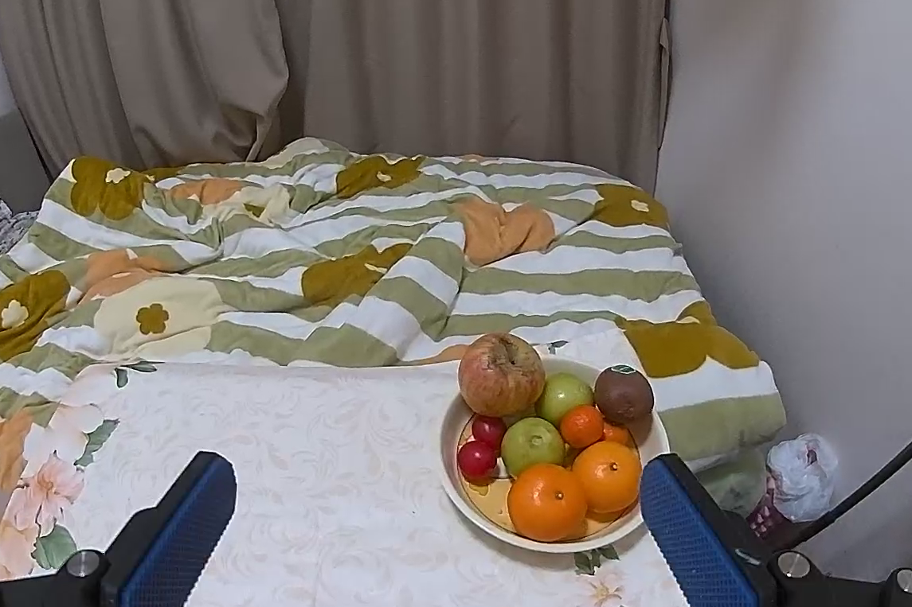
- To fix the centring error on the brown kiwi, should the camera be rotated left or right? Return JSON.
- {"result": "right"}
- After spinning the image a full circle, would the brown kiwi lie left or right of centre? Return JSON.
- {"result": "right"}
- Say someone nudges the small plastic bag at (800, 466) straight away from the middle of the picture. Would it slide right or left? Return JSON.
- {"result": "right"}
